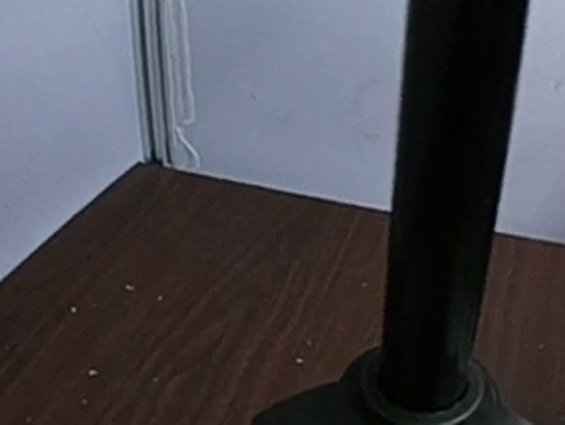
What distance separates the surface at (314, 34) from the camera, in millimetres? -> 731 millimetres
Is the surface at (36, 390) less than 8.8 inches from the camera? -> no
